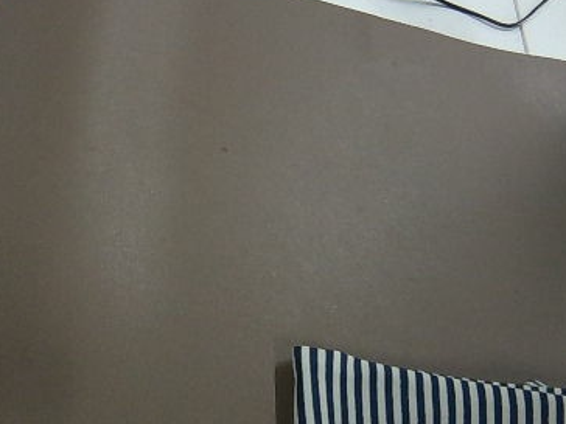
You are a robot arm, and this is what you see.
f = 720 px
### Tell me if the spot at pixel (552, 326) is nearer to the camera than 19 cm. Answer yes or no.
No.

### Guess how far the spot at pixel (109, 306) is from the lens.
Close to 27.7 cm.

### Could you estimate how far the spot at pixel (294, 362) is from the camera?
About 29.4 cm from the camera.

